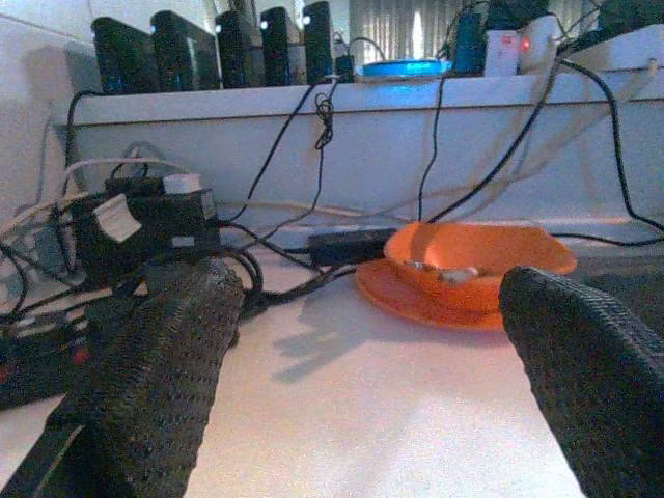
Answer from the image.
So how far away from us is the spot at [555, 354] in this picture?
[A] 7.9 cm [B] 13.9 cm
[A] 7.9 cm
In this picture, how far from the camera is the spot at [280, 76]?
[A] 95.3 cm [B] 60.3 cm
[B] 60.3 cm
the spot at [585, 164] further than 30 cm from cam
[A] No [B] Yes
[B] Yes
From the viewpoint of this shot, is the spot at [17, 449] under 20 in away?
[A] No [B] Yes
[B] Yes
